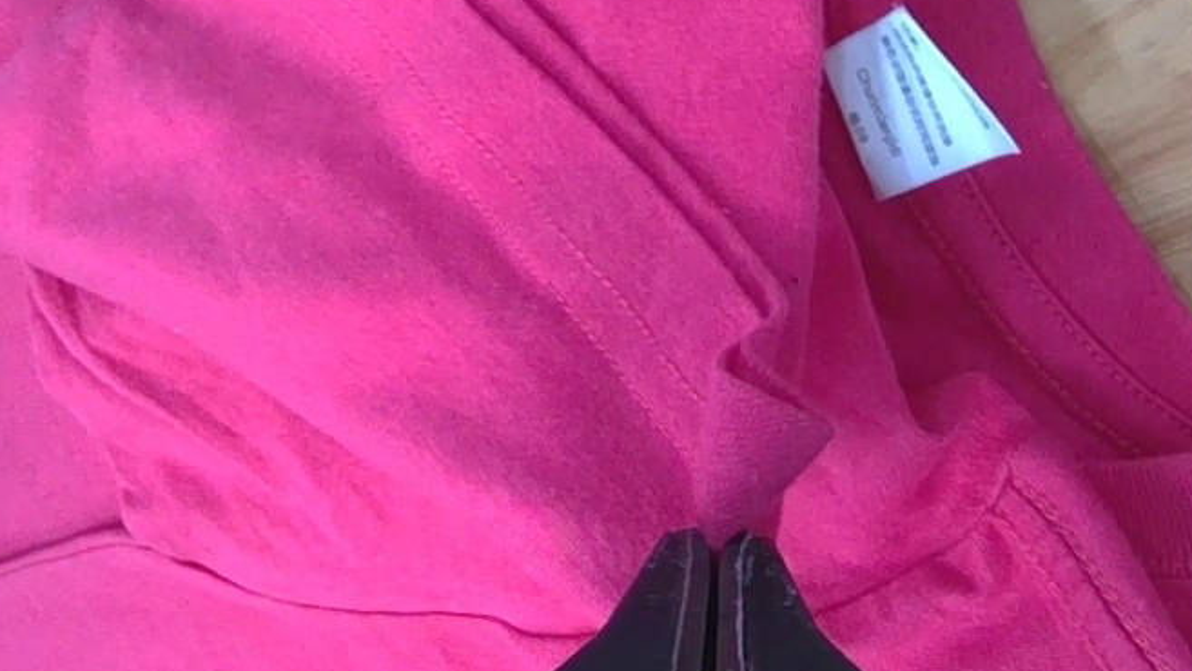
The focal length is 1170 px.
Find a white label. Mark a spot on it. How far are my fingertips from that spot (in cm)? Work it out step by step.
Where the fingertips would meet: pixel (705, 554), depth ≈ 14.9 cm
White label: pixel (922, 129), depth ≈ 17.9 cm
Forward = object depth - fingertip depth = 17.9 - 14.9 = 3.0 cm
Right of the fingertips ≈ 3.3 cm
Down from the fingertips ≈ -6.1 cm
Straight-line distance = sqrt(forward^2 + right^2 + down^2) = sqrt(3.0^2 + 3.3^2 + (-6.1)^2) = 7.6 cm
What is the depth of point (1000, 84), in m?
0.177
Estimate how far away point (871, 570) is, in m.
0.195
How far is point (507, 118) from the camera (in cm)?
20.5
